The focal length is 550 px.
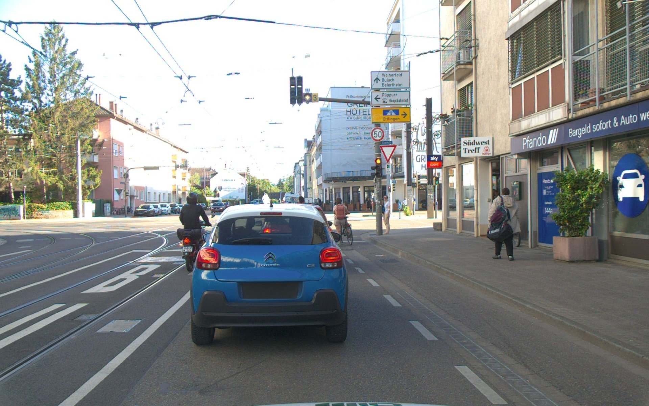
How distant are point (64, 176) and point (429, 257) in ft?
198

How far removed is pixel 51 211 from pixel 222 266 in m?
58.9

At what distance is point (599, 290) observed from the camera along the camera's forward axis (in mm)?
8154

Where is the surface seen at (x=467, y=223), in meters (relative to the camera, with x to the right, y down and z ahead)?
(5.17, 0.84, 20.51)

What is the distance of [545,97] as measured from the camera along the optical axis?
13.0 metres

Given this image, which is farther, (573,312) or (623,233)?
(623,233)

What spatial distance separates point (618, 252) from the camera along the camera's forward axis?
11287mm

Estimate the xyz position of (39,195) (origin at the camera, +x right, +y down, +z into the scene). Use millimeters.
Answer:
(-36070, -495, 67834)

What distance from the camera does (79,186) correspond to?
2316 inches

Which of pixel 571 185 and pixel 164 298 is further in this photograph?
pixel 571 185

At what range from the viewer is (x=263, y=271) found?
18.2ft

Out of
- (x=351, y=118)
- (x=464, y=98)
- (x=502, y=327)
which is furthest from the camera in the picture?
(x=351, y=118)

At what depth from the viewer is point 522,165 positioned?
1579cm

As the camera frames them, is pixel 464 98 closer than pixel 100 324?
No

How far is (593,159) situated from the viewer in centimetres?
1207

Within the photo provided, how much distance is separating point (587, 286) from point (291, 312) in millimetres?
5370

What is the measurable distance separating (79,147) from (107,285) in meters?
54.4

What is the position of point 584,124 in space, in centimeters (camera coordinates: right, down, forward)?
(533, -150, 1143)

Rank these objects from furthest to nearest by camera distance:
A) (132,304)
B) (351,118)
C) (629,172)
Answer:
(351,118) → (629,172) → (132,304)

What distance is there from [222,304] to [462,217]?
16838mm

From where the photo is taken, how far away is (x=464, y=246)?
15758 millimetres

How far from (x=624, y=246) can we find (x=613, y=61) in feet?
12.1

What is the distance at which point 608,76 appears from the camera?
37.7 ft
